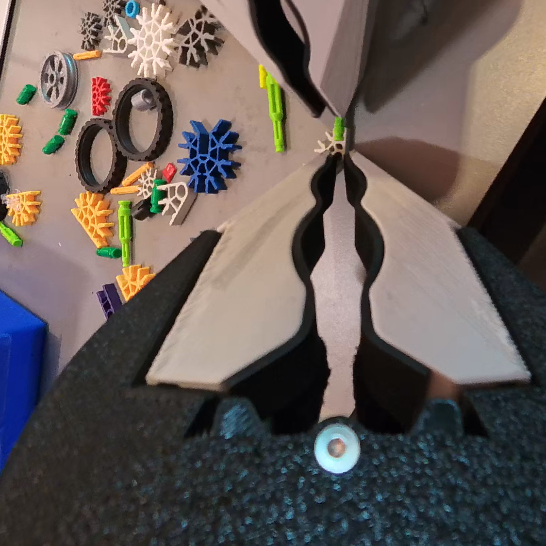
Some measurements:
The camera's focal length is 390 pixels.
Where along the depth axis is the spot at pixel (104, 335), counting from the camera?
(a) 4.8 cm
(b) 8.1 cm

(b) 8.1 cm

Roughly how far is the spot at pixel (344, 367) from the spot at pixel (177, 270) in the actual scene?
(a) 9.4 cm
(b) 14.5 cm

(a) 9.4 cm

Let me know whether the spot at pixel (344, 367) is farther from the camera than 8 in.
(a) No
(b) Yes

(a) No

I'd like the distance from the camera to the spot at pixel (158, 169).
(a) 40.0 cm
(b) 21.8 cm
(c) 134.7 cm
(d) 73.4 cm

(b) 21.8 cm

